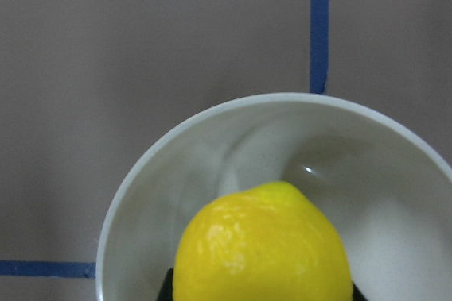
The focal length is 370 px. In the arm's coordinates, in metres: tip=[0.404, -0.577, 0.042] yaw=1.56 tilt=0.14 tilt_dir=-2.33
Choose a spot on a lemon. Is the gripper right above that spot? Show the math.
Lemon: pixel (263, 275)
Spot straight below the gripper: (254, 285)
Gap right in the picture ≈ 0.005 m
Gap up in the picture ≈ 0.014 m
Picture right, in the arm's axes = (cos(yaw), sin(yaw)) = (cos(1.56), sin(1.56)) = (0.011, 1.000)
Picture up, in the arm's axes = (-sin(yaw), cos(yaw)) = (-1.000, 0.011)
Move = gap right × picture right + gap up × picture up = 0.005 × (0.011, 1.000) + 0.014 × (-1.000, 0.011) = (-0.014, 0.005) m
Goal = tip + move = (0.404, -0.577) + (-0.014, 0.005) = (0.390, -0.572) m
Distance to move = √((-0.014)² + 0.005²) = 0.015 m
Lined up (within 0.02 m)? 0.015 < 0.02, so yes
